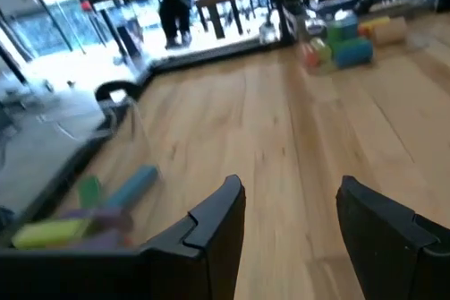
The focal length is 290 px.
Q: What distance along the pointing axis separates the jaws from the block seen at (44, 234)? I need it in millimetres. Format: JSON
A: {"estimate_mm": 156}
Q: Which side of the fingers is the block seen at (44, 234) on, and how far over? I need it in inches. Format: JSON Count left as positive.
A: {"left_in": 9.6}
